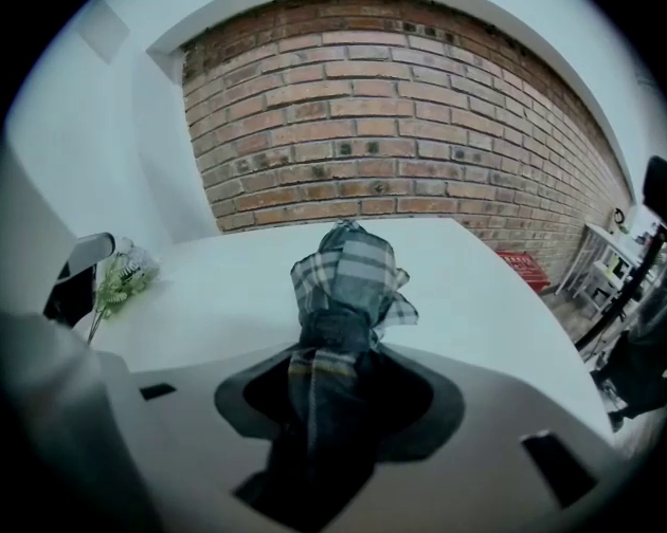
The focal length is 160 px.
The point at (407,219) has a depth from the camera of 29.9cm.
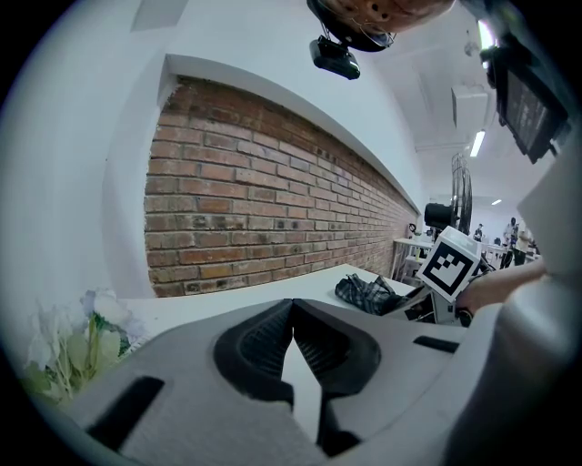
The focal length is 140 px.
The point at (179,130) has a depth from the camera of 32.2cm.
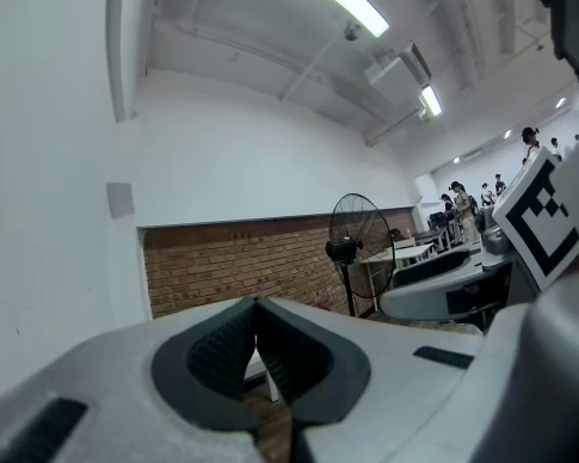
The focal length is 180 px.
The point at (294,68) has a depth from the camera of 174.2cm.
